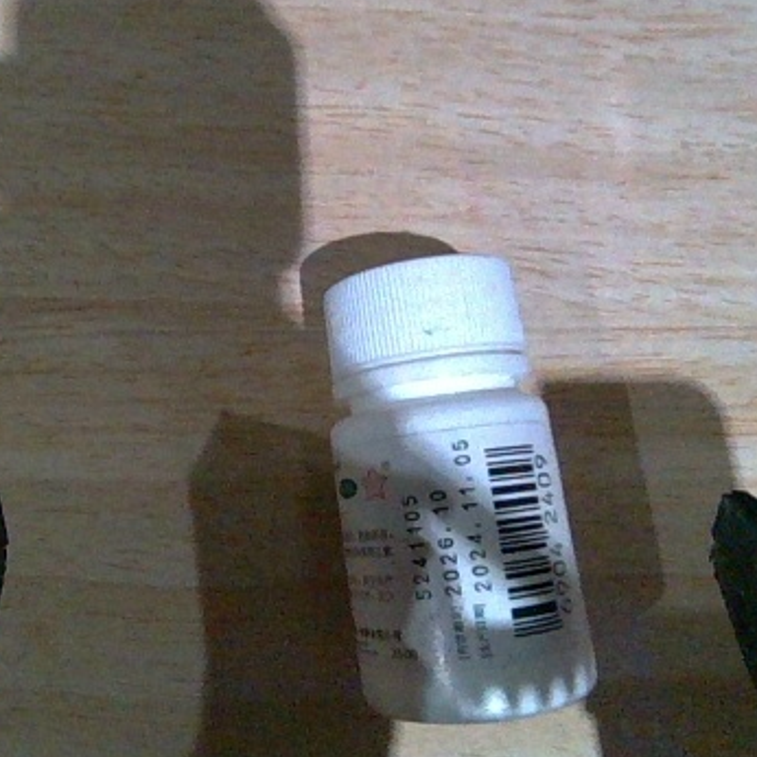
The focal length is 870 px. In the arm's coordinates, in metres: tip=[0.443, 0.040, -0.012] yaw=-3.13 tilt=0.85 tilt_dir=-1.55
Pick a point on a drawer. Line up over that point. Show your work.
Drawer: at (18, 125)
Going straight down, the gripper lands at: (343, 534)
Gap right in the image ≈ -0.052 m
Gap up in the image ≈ 0.066 m
Image right, in the arm's axes = (cos(yaw), sin(yaw)) = (cos(-3.13), sin(-3.13)) = (-1.000, -0.012)
Image up, in the arm's axes = (-sin(yaw), cos(yaw)) = (0.012, -1.000)
Move = gap right × image right + gap up × image up = -0.052 × (-1.000, -0.012) + 0.066 × (0.012, -1.000) = (0.053, -0.065) m
Goal = tip + move = (0.443, 0.040) + (0.053, -0.065) = (0.496, -0.025) m
Length of the move = √(0.053² + (-0.065)²) = 0.084 m
Lined up to begin with (within 0.02 m)? 0.084 ≥ 0.02, so no
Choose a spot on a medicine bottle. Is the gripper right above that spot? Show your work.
Medicine bottle: at (458, 541)
Going straight down, the gripper lands at: (343, 534)
Gap right in the image ≈ 0.013 m
Gap up in the image ≈ -0.001 m
Image right, in the arm's axes = (cos(yaw), sin(yaw)) = (cos(-3.13), sin(-3.13)) = (-1.000, -0.012)
Image up, in the arm's axes = (-sin(yaw), cos(yaw)) = (0.012, -1.000)
Move = gap right × image right + gap up × image up = 0.013 × (-1.000, -0.012) + (-0.001) × (0.012, -1.000) = (-0.013, 0.001) m
Goal = tip + move = (0.443, 0.040) + (-0.013, 0.001) = (0.430, 0.041) m
Length of the move = √((-0.013)² + 0.001²) = 0.013 m
Lined up (within 0.02 m)? 0.013 < 0.02, so yes
